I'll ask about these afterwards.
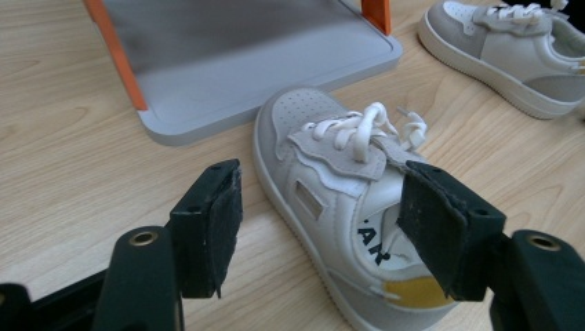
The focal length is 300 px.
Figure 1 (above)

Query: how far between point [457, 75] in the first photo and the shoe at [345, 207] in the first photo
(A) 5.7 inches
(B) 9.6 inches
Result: B
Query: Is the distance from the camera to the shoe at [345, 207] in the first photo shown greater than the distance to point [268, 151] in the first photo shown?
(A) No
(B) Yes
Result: A
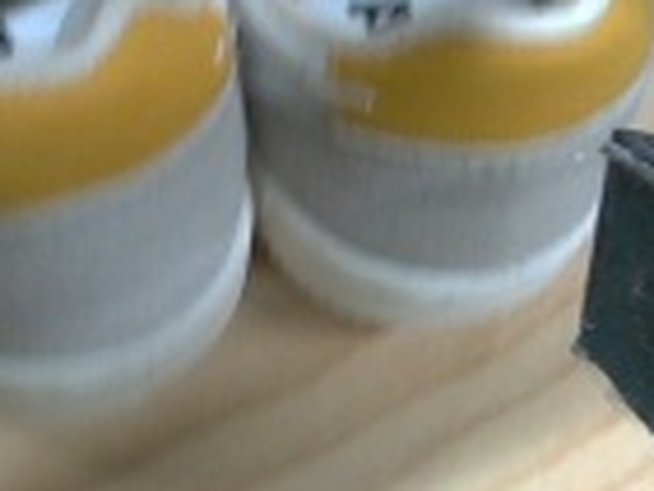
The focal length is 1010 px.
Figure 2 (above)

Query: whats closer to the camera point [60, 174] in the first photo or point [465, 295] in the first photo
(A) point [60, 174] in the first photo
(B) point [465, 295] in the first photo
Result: B
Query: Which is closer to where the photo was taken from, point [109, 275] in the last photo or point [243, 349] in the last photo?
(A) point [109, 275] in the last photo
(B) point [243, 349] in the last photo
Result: A
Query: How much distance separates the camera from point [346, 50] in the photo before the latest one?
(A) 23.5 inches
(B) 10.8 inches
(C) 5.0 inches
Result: B
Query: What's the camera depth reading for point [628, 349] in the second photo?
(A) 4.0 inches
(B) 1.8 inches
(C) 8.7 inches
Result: A
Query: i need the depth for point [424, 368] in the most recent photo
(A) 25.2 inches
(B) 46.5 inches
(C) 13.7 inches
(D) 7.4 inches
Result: D
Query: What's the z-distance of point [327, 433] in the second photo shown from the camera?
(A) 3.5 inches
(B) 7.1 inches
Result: B
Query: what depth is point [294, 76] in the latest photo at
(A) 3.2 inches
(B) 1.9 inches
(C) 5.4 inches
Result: C
